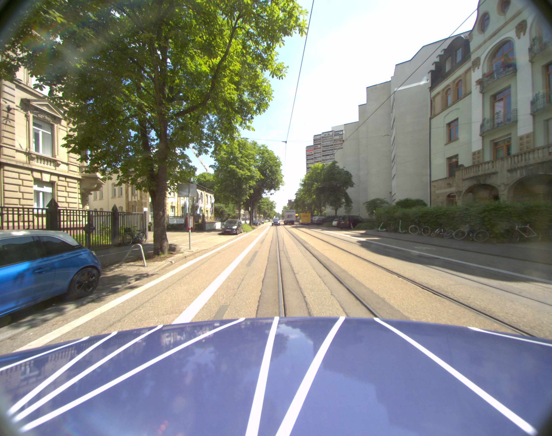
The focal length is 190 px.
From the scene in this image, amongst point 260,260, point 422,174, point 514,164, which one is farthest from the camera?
point 422,174

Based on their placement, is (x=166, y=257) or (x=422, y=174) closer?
(x=166, y=257)

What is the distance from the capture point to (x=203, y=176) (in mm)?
53646

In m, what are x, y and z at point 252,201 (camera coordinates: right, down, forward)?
(-4.87, -3.69, 38.18)

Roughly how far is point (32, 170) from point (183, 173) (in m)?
8.93

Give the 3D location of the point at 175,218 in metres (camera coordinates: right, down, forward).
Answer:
(-12.32, -0.17, 23.51)

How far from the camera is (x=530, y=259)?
23.3 ft

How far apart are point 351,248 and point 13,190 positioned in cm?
1898

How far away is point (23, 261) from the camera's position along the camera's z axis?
3.27 m

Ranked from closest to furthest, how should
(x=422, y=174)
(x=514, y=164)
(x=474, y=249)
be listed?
(x=474, y=249) < (x=514, y=164) < (x=422, y=174)

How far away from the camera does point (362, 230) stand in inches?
929

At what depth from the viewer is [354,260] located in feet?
24.8

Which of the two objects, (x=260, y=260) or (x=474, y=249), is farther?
(x=474, y=249)

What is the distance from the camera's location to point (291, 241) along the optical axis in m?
13.8

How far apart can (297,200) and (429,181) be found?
56.2 m

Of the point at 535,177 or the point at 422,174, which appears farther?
the point at 422,174

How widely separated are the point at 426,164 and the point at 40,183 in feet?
126

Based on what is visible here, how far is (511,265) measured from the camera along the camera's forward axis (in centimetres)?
657

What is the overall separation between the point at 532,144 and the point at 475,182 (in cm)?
331

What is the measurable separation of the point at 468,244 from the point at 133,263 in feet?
53.2

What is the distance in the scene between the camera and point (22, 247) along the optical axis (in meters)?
3.27

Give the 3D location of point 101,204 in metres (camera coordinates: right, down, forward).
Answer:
(-27.33, -2.50, 30.21)

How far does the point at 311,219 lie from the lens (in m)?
45.2
